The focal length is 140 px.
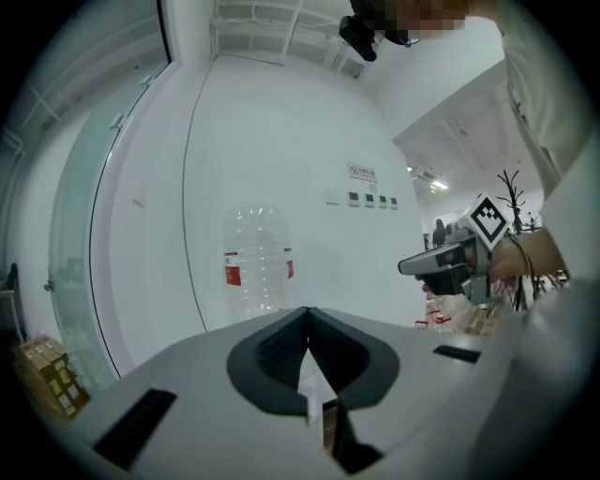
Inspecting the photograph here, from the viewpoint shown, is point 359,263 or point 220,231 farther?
point 359,263

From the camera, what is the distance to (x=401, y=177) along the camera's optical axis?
109.1 cm

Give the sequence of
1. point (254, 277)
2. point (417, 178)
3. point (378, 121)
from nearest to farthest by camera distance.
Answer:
1. point (254, 277)
2. point (378, 121)
3. point (417, 178)

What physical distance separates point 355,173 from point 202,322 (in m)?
1.233

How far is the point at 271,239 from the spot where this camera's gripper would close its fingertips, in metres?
0.350

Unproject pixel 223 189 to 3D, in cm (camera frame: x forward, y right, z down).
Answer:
(61.6, -38.3, -24.2)

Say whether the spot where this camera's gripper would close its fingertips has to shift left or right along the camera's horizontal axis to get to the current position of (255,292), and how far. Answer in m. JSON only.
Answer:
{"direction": "left", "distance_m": 0.154}

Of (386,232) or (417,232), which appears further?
(417,232)

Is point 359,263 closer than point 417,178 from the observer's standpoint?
Yes

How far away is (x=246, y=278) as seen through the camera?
403 millimetres

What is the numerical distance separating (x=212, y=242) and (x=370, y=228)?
910 mm

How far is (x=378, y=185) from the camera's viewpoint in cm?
95.8

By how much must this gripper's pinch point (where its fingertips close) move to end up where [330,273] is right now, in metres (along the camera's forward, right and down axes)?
(0.641, 0.144, 0.131)

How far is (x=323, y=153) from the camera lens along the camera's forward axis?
83.3 centimetres

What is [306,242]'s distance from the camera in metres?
0.726

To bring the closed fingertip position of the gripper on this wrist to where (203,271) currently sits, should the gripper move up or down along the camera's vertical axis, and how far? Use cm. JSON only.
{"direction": "down", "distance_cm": 8.9}

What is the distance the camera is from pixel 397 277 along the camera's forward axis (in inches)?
36.16

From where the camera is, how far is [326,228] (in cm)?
77.3

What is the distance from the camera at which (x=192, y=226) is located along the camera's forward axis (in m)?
0.552

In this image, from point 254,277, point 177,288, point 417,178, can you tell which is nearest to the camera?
point 254,277

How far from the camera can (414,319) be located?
963 millimetres

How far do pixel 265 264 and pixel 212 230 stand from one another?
0.359 m

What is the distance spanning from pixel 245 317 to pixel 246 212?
0.342 metres

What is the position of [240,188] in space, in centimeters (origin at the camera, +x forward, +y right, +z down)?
(64.4, -30.6, -25.0)

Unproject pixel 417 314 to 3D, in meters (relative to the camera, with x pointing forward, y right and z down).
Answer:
(0.982, 1.039, 0.680)

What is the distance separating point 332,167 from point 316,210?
0.331m

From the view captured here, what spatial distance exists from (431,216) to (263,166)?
20.329 ft
